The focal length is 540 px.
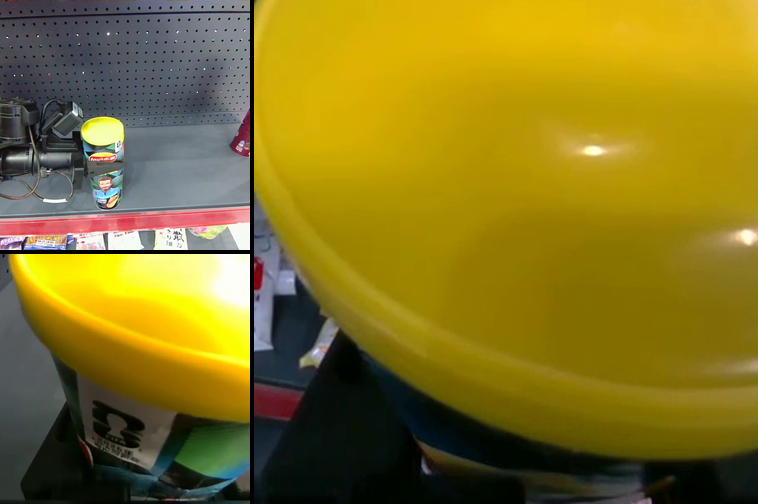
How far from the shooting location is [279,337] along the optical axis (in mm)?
648

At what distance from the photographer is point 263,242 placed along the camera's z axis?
2.209ft

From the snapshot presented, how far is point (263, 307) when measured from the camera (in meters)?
0.641

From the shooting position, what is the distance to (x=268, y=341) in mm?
635
